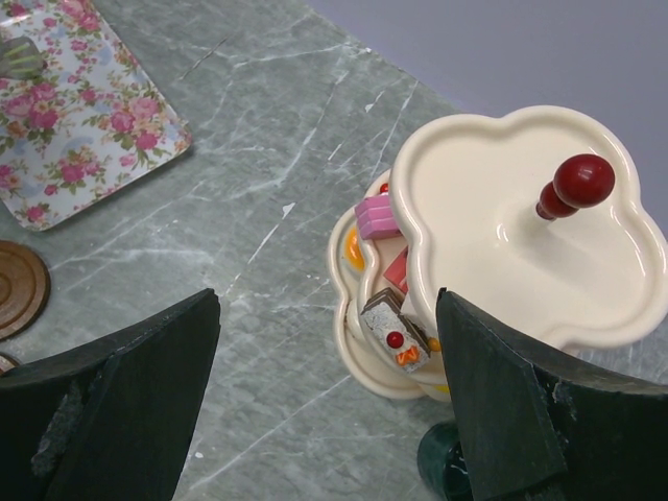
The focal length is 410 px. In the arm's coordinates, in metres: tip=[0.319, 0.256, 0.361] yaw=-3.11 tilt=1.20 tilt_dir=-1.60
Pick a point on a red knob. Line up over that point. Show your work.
Red knob: at (582, 183)
Going straight down, the gripper lands at: (292, 356)
Offset right in the image ~ 0.139 m
Offset up in the image ~ 0.072 m
Image right, in the arm's axes = (cos(yaw), sin(yaw)) = (cos(-3.11), sin(-3.11)) = (-1.000, -0.032)
Image up, in the arm's axes = (-sin(yaw), cos(yaw)) = (0.032, -1.000)
Move = offset right * image right + offset up * image up = 0.139 * (-1.000, -0.032) + 0.072 * (0.032, -1.000) = (-0.137, -0.076) m
Target = tip + move = (0.319, 0.256) + (-0.137, -0.076) = (0.182, 0.180) m
Distance to move = sqrt((-0.137)**2 + (-0.076)**2) = 0.157 m
Lined up before the move (within 0.02 m)? 0.157 >= 0.02, so no
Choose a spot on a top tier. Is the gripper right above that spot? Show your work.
Top tier: at (578, 281)
Going straight down, the gripper lands at: (292, 356)
Offset right in the image ~ 0.183 m
Offset up in the image ~ 0.037 m
Image right, in the arm's axes = (cos(yaw), sin(yaw)) = (cos(-3.11), sin(-3.11)) = (-1.000, -0.032)
Image up, in the arm's axes = (-sin(yaw), cos(yaw)) = (0.032, -1.000)
Move = offset right * image right + offset up * image up = 0.183 * (-1.000, -0.032) + 0.037 * (0.032, -1.000) = (-0.182, -0.043) m
Target = tip + move = (0.319, 0.256) + (-0.182, -0.043) = (0.137, 0.213) m
Distance to move = sqrt((-0.182)**2 + (-0.043)**2) = 0.187 m
Lined up (within 0.02 m)? 0.187 >= 0.02, so no
